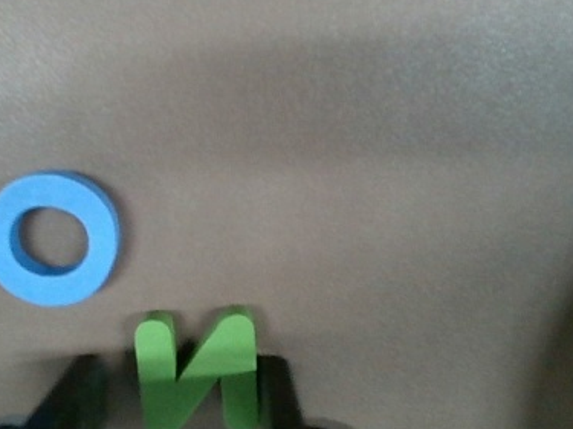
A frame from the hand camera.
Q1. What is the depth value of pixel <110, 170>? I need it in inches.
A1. 5.5 inches

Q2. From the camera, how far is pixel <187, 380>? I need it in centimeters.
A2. 14.6 centimeters

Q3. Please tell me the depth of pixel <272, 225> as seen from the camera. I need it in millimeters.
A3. 149 millimeters

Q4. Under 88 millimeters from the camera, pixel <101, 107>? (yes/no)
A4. no

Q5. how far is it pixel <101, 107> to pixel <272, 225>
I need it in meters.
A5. 0.051 meters

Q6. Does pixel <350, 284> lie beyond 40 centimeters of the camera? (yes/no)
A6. no

